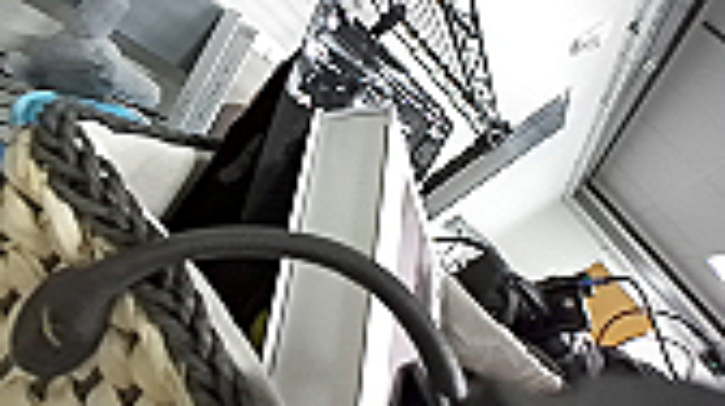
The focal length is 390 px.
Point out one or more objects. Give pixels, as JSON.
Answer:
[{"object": "basket", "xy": [66, 282]}]

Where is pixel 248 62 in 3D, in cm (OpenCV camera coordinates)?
(-15.5, -21.5, 54.9)

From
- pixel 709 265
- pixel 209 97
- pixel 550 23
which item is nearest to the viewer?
pixel 209 97

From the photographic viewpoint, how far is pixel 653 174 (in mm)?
2580

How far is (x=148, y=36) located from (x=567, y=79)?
4.646ft

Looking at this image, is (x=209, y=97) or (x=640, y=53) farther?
(x=640, y=53)

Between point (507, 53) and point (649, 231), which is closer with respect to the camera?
point (507, 53)

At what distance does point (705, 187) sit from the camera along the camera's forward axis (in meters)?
2.19

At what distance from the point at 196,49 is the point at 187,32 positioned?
2.8cm

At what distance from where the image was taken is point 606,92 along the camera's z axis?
1765 mm

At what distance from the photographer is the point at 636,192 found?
2942 mm

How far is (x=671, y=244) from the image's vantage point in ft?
9.70

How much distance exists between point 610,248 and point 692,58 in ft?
6.63

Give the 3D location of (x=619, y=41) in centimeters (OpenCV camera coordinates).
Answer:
(93.8, -61.9, 137.5)

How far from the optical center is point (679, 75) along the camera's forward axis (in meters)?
1.85

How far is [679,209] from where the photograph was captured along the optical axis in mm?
2554

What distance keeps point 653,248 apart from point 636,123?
1423mm

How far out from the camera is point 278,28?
28.40 inches
